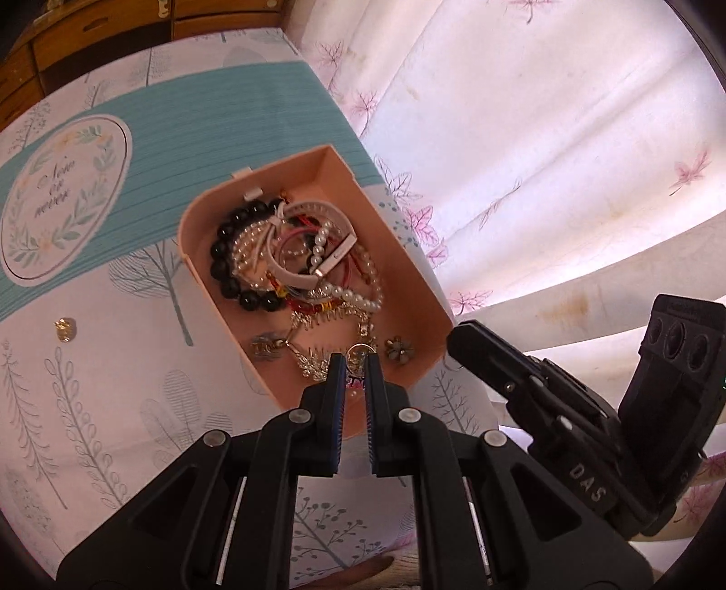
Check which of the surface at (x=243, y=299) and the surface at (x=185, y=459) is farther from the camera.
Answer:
the surface at (x=243, y=299)
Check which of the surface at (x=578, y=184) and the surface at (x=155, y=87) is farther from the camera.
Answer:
the surface at (x=155, y=87)
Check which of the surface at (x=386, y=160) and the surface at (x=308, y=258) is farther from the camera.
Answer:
the surface at (x=386, y=160)
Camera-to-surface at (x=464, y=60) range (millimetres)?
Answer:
about 213mm
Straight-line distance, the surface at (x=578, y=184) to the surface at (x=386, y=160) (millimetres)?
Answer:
about 284mm
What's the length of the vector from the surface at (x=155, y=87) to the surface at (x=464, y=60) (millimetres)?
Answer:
about 359mm
